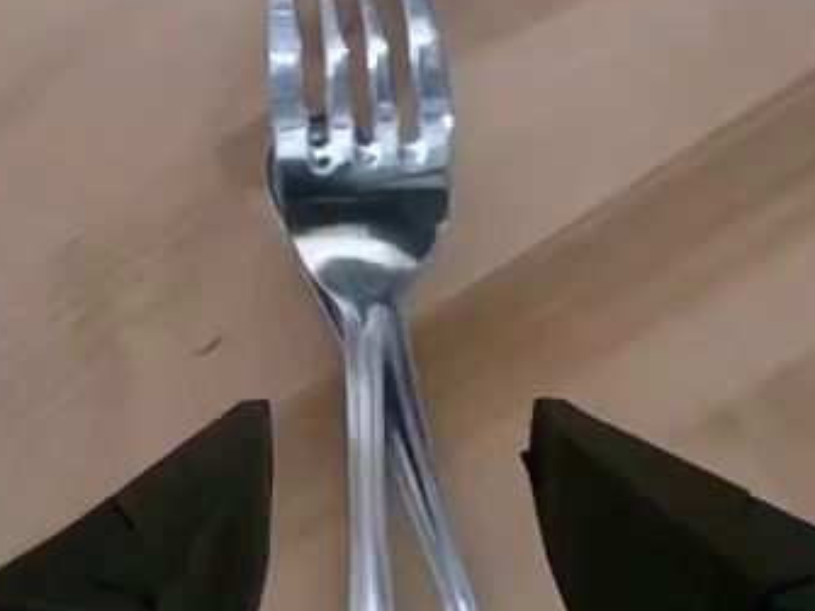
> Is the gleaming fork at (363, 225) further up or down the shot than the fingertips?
Up
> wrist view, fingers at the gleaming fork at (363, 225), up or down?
Up
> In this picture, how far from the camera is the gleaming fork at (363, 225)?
Approximately 133 millimeters
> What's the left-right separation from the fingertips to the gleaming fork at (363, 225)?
Left: 4 millimeters
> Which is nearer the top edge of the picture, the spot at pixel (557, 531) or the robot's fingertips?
The robot's fingertips
